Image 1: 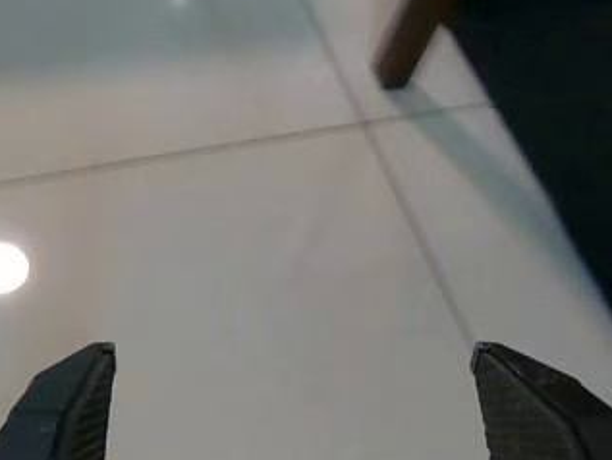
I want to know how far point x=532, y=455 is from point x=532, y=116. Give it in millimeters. 1010 millimetres
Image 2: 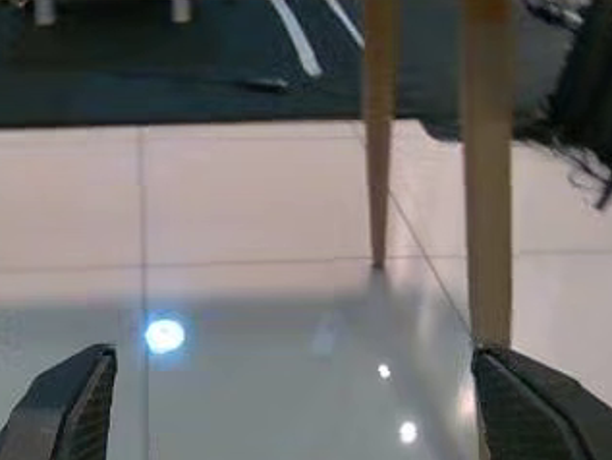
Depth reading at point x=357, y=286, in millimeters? 1377 millimetres
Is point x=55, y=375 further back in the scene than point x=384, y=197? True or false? False
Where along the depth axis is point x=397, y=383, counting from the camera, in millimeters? 1180 millimetres
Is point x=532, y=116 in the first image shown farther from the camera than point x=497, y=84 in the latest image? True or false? True
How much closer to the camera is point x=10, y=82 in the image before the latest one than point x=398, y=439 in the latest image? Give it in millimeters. 202 millimetres
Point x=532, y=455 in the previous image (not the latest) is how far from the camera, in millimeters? 94 millimetres
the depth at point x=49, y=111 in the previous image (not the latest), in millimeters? 877 millimetres
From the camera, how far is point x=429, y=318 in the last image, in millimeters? 1327 millimetres
